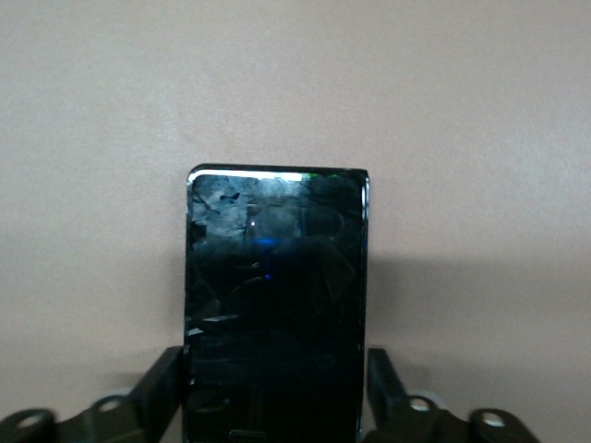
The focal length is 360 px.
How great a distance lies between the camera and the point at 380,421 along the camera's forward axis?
119mm

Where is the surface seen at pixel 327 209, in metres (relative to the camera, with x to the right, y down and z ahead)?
(0.010, -0.006, 0.128)

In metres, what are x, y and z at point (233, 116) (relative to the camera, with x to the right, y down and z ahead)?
(-0.027, -0.045, 0.147)

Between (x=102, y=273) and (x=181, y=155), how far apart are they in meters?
0.06

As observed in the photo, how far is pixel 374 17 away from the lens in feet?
0.49

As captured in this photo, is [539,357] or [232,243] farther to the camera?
[539,357]

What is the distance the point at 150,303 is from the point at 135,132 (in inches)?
2.77

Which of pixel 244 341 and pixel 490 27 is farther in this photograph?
pixel 490 27

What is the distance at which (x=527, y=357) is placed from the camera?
0.523 ft

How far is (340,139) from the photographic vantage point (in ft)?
0.49

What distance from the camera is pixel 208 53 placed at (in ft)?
0.48

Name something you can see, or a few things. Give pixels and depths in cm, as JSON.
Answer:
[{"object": "long black phone", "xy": [274, 295], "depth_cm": 12.8}]

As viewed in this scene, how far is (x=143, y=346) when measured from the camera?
0.15m

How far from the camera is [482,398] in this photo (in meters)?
0.16

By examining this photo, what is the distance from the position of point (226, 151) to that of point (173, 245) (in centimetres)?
4.4

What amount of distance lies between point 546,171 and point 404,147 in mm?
65

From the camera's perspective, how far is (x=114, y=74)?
0.14m
